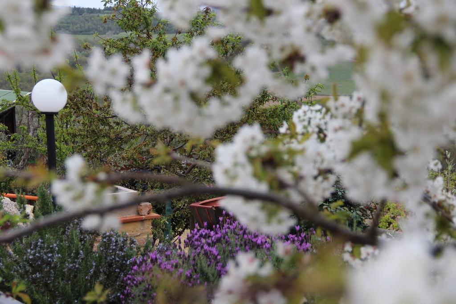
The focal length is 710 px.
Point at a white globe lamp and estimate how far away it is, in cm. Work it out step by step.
Location: (50, 107)
Endpoints: (48, 79), (54, 207)
Span in the image = sqrt((54 - 48)**2 + (207 - 79)**2) = 128 px
Actual span ~ 26.8 cm
Distance from the camera = focal length * actual span / span in the image = 710 * 26.8 / 128 = 148.7 cm
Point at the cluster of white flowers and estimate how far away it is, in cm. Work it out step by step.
Location: (179, 88)
Endpoints: (93, 87), (267, 85)
Span in the image = sqrt((267 - 93)**2 + (87 - 85)**2) = 174 px
Actual span ~ 18.1 cm
Distance from the camera = focal length * actual span / span in the image = 710 * 18.1 / 174 = 73.9 cm
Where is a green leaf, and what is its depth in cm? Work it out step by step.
Location: (378, 145)
Endpoints: (366, 126), (393, 174)
Span in the image = sqrt((393 - 366)**2 + (174 - 126)**2) = 55 px
Actual span ~ 5.3 cm
Distance from the camera = focal length * actual span / span in the image = 710 * 5.3 / 55 = 68.4 cm
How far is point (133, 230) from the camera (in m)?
1.503
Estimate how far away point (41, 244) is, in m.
1.174
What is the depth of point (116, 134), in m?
1.953
